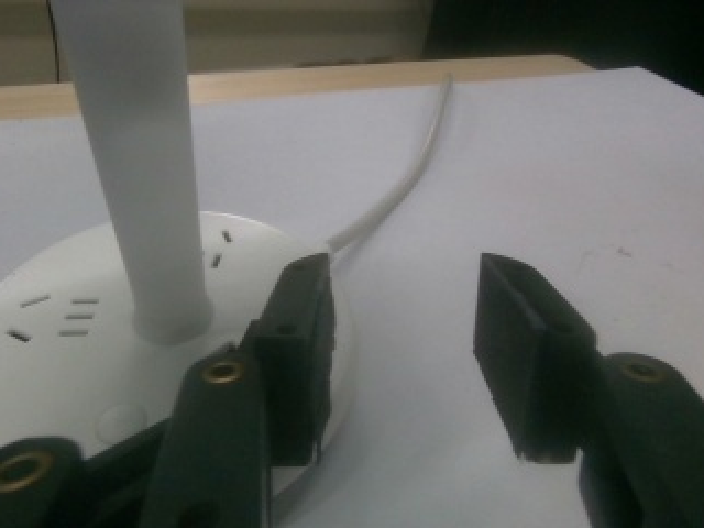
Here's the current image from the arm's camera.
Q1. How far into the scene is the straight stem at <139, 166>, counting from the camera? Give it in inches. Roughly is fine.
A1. Roughly 4 in.

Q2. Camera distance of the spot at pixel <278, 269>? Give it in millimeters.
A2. Maybe 173 mm.

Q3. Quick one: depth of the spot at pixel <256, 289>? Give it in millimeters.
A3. Roughly 165 mm from the viewpoint.

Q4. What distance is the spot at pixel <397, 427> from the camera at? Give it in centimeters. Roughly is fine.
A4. I'd estimate 17 cm.

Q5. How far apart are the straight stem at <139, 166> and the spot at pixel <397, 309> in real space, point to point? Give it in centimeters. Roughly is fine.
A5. roughly 13 cm

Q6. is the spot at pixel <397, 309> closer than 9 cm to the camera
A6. No

